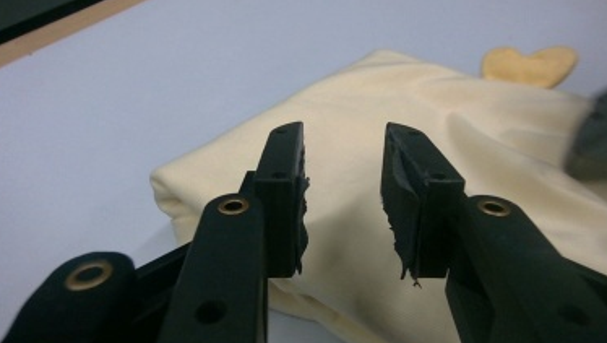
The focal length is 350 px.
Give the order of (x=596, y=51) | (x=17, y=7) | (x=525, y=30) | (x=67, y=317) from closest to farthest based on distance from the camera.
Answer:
(x=67, y=317), (x=596, y=51), (x=525, y=30), (x=17, y=7)

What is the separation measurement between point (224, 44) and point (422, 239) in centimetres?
27.5

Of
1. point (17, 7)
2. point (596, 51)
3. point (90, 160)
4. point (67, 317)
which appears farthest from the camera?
point (17, 7)

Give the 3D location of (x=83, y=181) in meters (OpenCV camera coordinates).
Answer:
(-0.129, 0.006, 0.213)

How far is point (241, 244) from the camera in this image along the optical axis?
6.3cm

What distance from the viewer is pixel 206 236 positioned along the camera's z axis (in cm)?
6.6

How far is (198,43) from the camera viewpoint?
30.8 centimetres

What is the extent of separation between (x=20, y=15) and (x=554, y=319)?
1.851 metres

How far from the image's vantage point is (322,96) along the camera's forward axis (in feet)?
0.622

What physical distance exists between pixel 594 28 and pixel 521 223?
312 mm

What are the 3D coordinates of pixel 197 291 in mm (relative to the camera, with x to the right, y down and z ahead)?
(-16, 18, 55)

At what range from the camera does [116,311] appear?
5.6cm

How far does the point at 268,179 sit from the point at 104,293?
3.6 cm

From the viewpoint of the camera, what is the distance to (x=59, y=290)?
0.058 metres

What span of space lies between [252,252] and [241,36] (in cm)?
28.7

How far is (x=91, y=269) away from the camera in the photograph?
0.063m

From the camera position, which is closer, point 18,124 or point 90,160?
point 90,160

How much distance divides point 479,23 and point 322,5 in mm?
144

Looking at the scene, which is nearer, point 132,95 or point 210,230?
point 210,230

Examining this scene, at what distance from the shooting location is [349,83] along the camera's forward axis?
19.4cm

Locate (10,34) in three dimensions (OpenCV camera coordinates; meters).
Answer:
(-1.120, -0.523, 1.387)

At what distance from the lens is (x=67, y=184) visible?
212 millimetres

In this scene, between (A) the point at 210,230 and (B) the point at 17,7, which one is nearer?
(A) the point at 210,230
